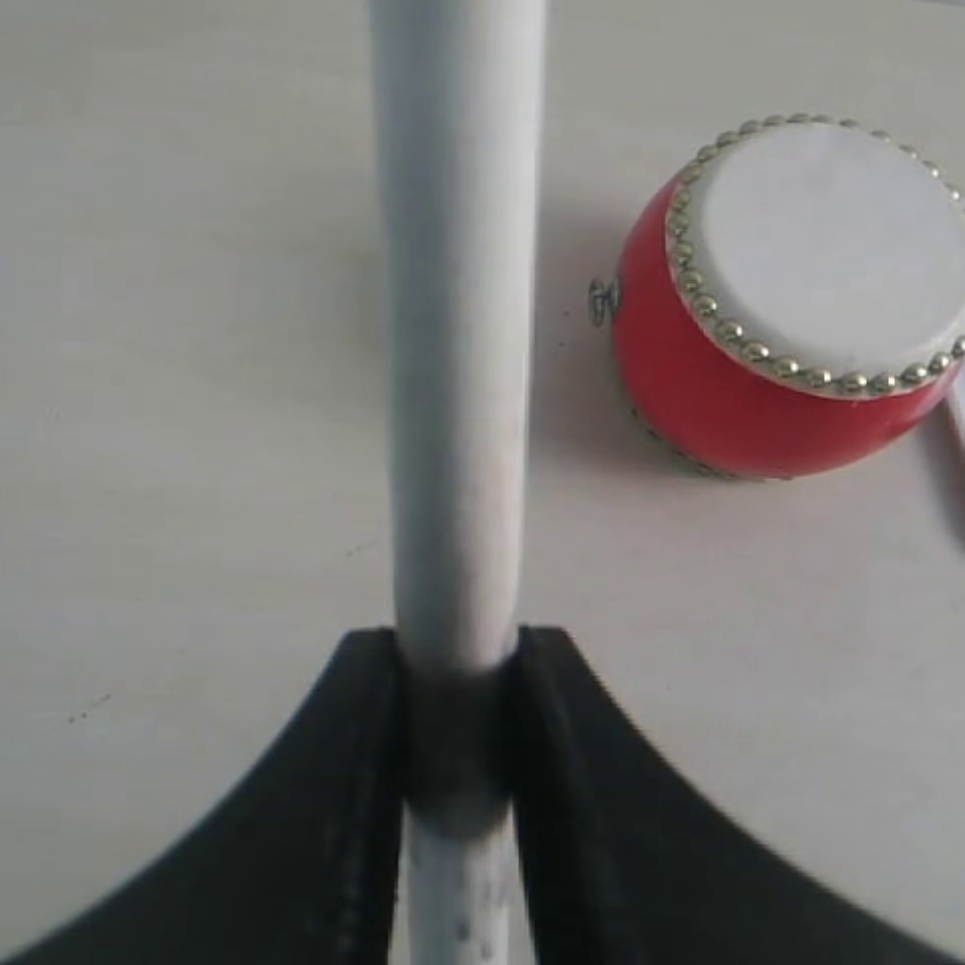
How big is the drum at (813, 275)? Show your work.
Actual size: about 14.6 cm
Edge pixels: (683, 454), (907, 147)
Size in the image = sqrt((907 - 683)^2 + (454 - 147)^2) = 380 px
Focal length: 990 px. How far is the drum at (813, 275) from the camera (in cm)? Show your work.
Depth = focal length * actual size / size in the image = 990 * 14.6 / 380 = 38.0 cm
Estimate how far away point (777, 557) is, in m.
0.428
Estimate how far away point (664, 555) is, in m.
0.425
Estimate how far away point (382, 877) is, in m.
0.094
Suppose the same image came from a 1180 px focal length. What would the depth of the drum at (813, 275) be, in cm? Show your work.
Depth = focal length * actual size / size in the image = 1180 * 14.6 / 380 = 45.3 cm
